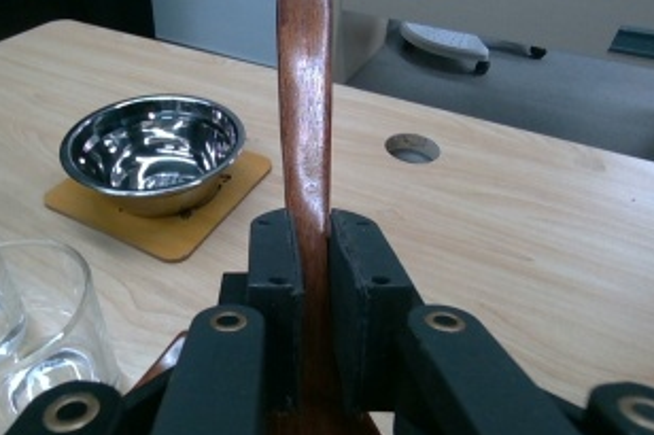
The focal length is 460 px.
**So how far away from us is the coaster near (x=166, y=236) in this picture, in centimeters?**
About 33 cm from the camera.

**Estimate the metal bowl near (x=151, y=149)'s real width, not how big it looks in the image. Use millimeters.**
Somewhere near 125 mm.

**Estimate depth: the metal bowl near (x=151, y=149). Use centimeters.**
Approximately 39 cm.

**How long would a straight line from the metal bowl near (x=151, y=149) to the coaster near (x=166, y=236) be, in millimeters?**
Approximately 94 mm.

